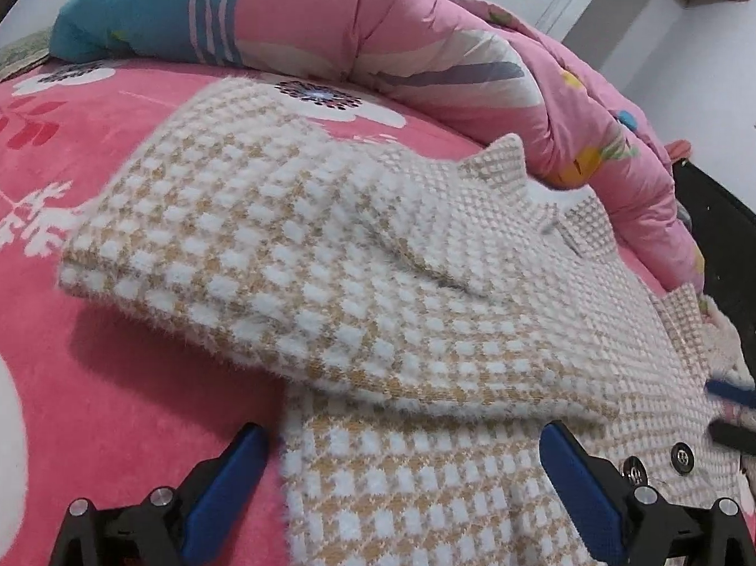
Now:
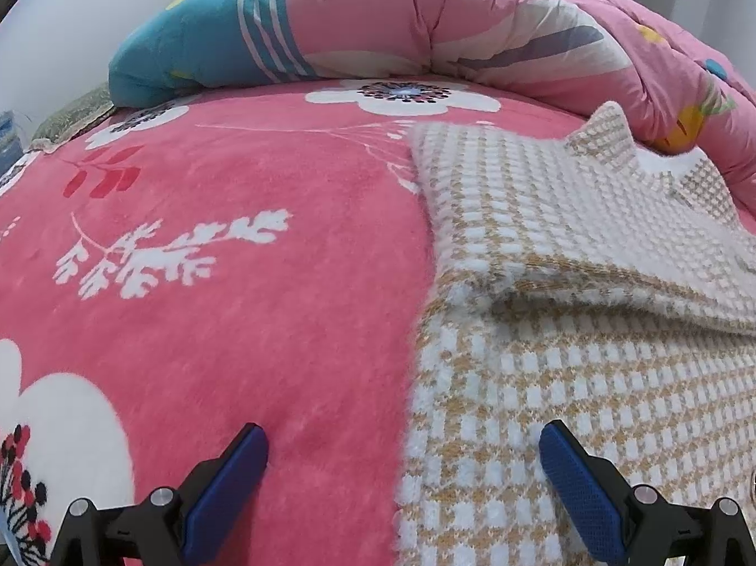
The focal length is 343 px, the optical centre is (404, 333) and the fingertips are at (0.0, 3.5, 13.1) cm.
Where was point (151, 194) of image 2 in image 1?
[66, 154]
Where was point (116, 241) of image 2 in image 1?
[25, 197]
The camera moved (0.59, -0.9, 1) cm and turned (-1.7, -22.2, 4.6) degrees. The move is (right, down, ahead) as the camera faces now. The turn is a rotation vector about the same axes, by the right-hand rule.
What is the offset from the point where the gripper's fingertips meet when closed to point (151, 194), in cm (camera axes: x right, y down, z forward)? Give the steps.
In image 1: (66, 154)
Lens distortion: too large to triangulate
Estimated depth ~ 19.6 cm
Right of the camera ~ -19.6 cm
Down from the camera ~ -10.8 cm
From the fingertips = (right, down, depth) - fingertips = (-19.6, -10.8, 19.6) - (0.0, 3.5, 13.1) = (-19.6, -14.3, 6.5) cm
If I closed now, would that point be between the fingertips? no
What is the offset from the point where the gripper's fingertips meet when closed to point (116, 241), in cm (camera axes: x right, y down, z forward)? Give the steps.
In image 1: (25, 197)
Lens distortion: too large to triangulate
Estimated depth ~ 15.9 cm
Right of the camera ~ -18.9 cm
Down from the camera ~ -6.0 cm
From the fingertips = (right, down, depth) - fingertips = (-18.9, -6.0, 15.9) - (0.0, 3.5, 13.1) = (-18.9, -9.5, 2.8) cm
If I closed now, would that point be between the fingertips? no
